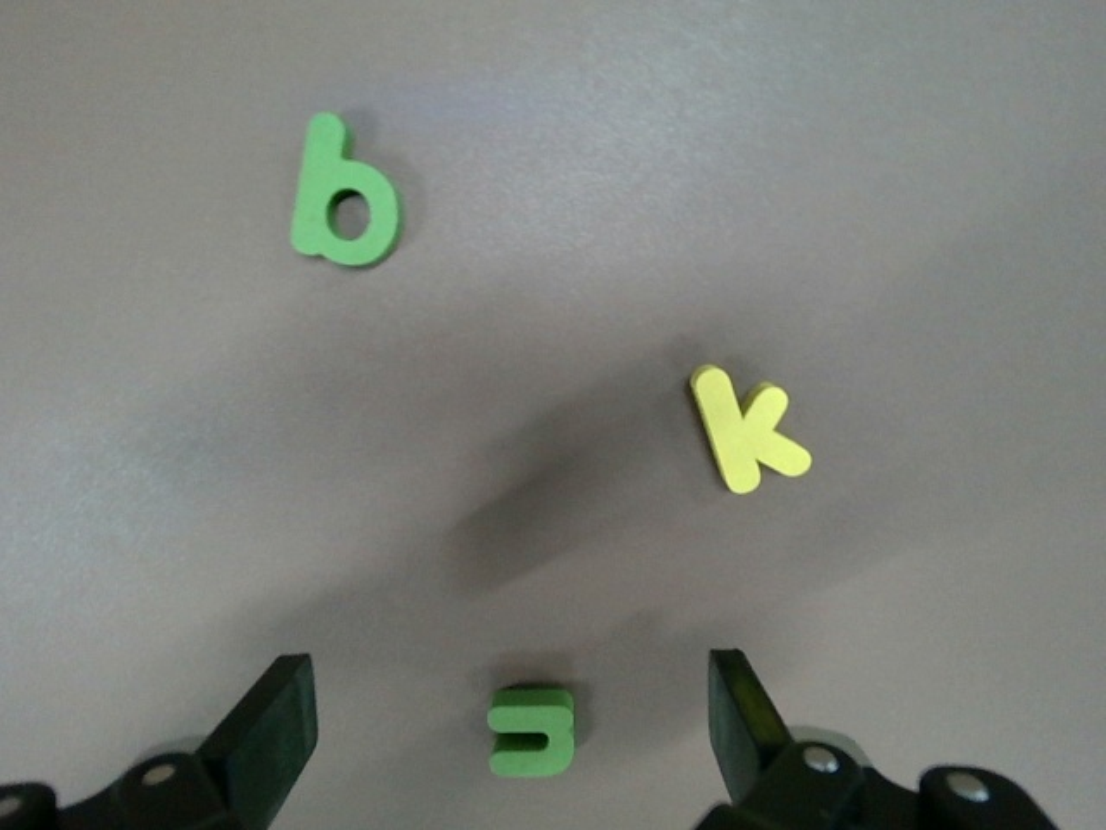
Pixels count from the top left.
- From the camera, how far is the small green letter at 533,728?
1. 0.184 meters 2. 0.071 meters 3. 0.296 meters 4. 0.114 meters
- 1
- I'm wondering whether the small green letter at 533,728 is less wide than 0.05 meters.
1. Yes 2. No
- 1
